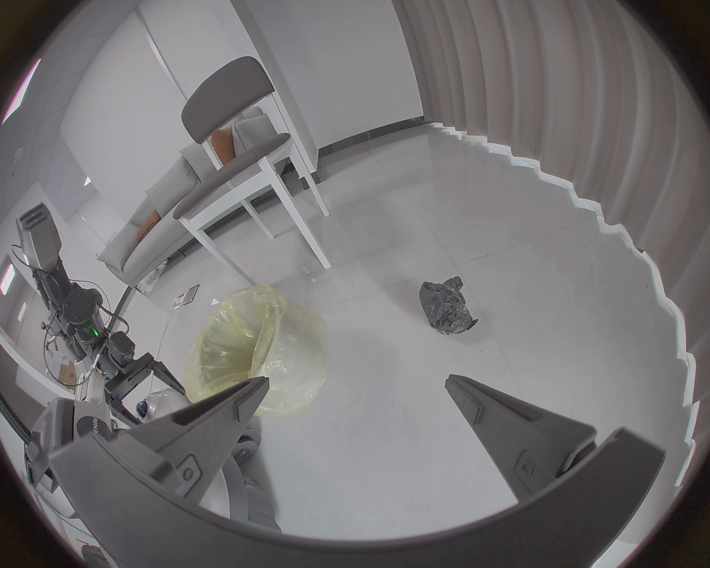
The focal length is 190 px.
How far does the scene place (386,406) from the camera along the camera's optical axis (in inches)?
14.94

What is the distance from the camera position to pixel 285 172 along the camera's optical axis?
175.4cm

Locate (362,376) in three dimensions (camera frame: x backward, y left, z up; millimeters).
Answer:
(-438, -19, -221)

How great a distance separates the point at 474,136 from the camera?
42.00 inches

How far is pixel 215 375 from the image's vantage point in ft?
1.023

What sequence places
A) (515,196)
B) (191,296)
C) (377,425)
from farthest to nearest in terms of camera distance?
1. (191,296)
2. (515,196)
3. (377,425)

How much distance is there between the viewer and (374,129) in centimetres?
155.9

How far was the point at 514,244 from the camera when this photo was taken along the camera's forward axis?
1.604ft

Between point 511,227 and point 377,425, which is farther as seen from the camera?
point 511,227

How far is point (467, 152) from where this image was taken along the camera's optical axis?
0.936 m

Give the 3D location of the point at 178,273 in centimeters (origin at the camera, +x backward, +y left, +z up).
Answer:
(-135.8, 160.4, 10.8)

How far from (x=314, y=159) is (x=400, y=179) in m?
0.787

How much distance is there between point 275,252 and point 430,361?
0.825m

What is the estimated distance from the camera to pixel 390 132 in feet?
5.251

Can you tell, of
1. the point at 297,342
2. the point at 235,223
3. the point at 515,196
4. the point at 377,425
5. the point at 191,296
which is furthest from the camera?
the point at 235,223

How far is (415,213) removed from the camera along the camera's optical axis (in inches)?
28.46

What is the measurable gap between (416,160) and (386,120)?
93.8 centimetres

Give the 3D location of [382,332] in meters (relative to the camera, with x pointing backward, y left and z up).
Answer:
(-0.488, -0.074, -0.123)

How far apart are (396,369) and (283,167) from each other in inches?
68.34

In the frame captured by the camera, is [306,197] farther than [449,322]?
Yes

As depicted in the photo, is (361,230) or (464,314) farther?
(361,230)

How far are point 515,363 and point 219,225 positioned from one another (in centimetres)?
227.7

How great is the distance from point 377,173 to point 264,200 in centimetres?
101.1
